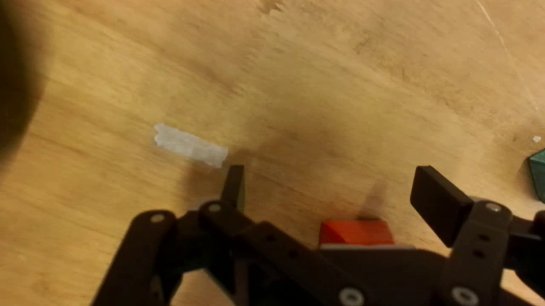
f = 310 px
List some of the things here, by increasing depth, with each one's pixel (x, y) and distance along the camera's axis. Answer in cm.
- white tape strip: [184, 144]; 17.2 cm
- red block: [368, 232]; 17.7 cm

